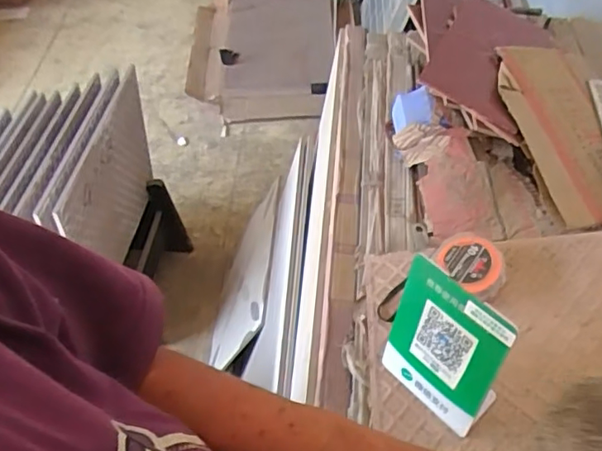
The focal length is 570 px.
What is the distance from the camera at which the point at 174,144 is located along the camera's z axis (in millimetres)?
2129

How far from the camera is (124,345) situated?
14.74 inches

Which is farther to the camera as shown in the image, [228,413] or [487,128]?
[487,128]

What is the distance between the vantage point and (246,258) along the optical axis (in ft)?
4.961

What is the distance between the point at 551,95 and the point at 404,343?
430 millimetres

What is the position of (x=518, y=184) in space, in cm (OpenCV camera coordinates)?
(28.7, -5.4, 72.9)

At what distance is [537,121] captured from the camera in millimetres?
712

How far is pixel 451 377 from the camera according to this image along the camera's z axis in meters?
0.531

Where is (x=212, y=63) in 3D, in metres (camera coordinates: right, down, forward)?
(-0.358, -0.666, 2.410)

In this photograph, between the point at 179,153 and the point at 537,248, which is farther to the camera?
the point at 179,153

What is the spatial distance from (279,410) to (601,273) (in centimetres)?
45.4

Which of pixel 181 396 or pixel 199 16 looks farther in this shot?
pixel 199 16

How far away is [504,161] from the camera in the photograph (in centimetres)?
74.4

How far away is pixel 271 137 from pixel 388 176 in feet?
4.547

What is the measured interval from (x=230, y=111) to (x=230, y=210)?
0.572 m

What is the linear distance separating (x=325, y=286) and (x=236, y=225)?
1.181 metres

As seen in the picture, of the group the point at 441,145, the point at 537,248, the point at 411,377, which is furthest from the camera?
the point at 441,145

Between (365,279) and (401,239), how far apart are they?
0.251 ft

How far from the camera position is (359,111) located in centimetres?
91.0

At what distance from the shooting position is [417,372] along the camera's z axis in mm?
570

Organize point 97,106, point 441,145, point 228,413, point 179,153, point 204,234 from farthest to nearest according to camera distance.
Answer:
point 179,153 → point 204,234 → point 97,106 → point 441,145 → point 228,413

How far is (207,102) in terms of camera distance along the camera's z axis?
2.287 meters

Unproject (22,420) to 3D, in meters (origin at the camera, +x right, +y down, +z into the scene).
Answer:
(-0.099, 0.071, 0.223)
